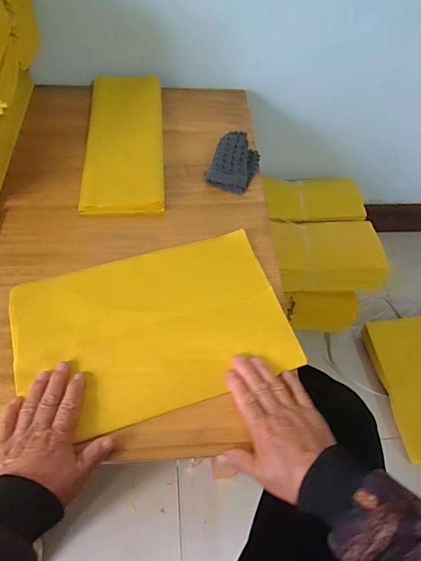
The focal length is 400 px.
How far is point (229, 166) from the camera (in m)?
0.62
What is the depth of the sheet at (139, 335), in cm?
48.4
